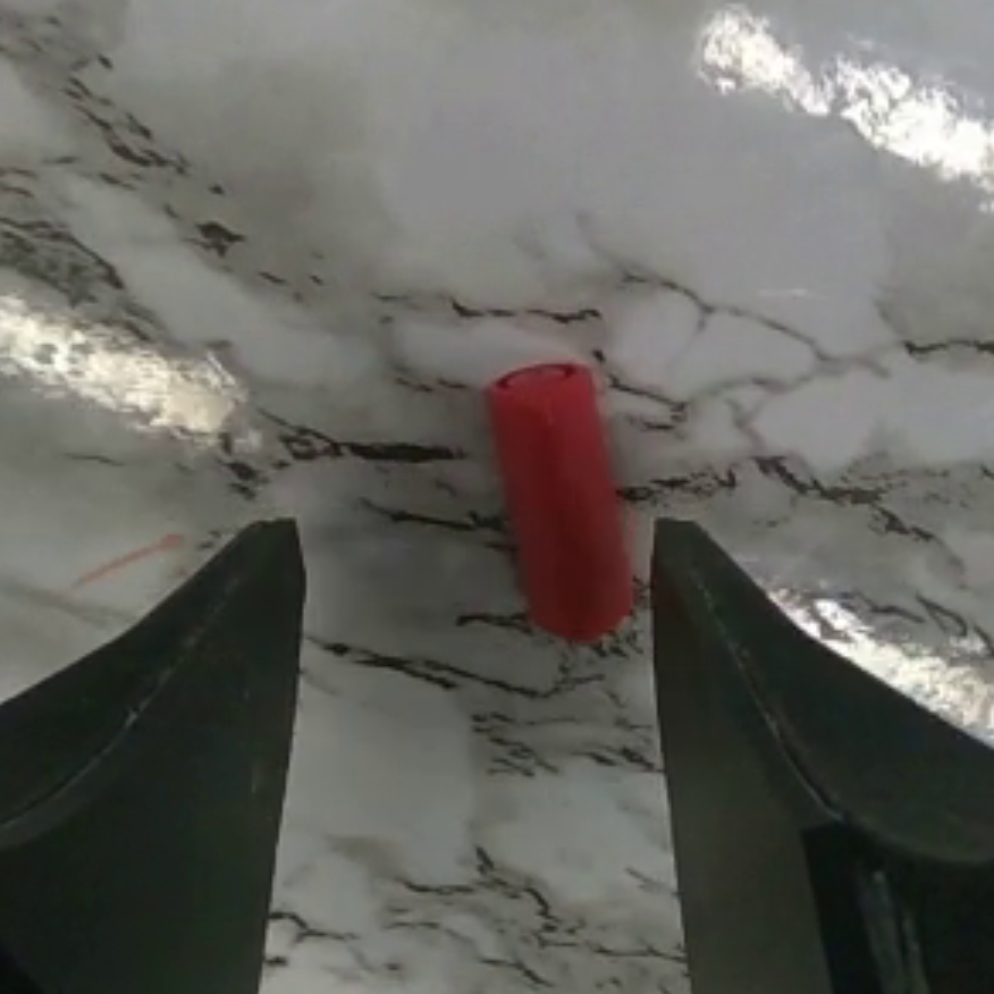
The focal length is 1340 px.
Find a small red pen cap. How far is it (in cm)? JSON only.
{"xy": [556, 457], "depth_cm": 15.4}
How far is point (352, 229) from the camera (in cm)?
15.2
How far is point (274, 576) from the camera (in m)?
0.127
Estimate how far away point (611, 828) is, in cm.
17.4
